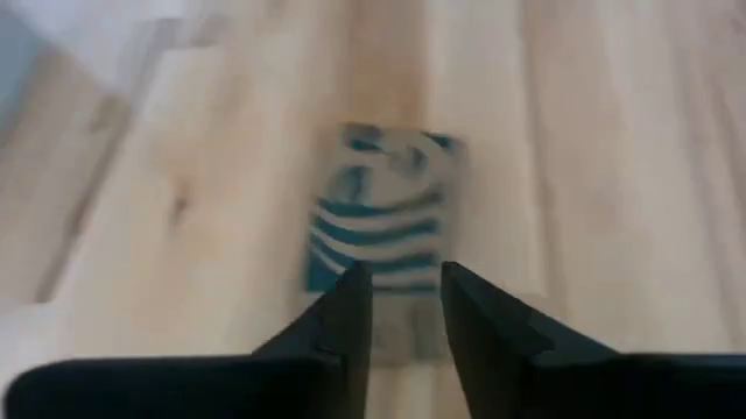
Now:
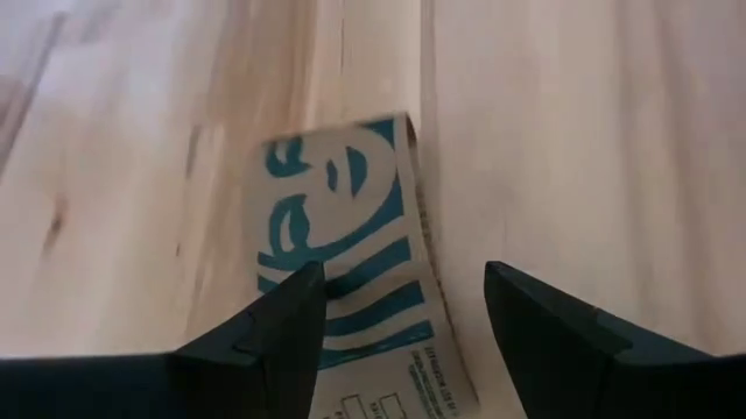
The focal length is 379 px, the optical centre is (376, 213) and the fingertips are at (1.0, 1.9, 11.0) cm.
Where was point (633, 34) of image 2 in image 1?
[692, 95]
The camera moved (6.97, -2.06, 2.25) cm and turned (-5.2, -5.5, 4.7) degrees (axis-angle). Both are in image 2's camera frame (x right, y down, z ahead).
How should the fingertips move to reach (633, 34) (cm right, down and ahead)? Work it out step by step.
Same point in image 1: (692, 95)
Lens distortion: small
Corrected for the turn = (692, 95) rotated by (5.2, 5.5, -4.7) degrees = (760, 12)
Parallax in x = 760 - 633 = 127 px
Pixels from centre = 760 - 376 = 384 px
Depth = (focal length × move right - pixels from centre × move ahead) / parallax = (379 × 6.97 - 384 × 2.25) / 127 = (2641.63 - 864) / 127 = 1777.63 / 127 = 14.0 cm
Right of the camera = (x - centre x) × depth / focal length = (633 - 376) × 14.0 / 379 = 9.5 cm
Down from the camera = (y - centre y) × depth / focal length = (34 - 213) × 14.0 / 379 = -6.6 cm
Offset = (right, down, depth) - fingertips = (9.5, -6.6, 14.0) - (1.0, 1.9, 11.0) = (8.5, -8.5, 3.0) cm
Between the fingers? no
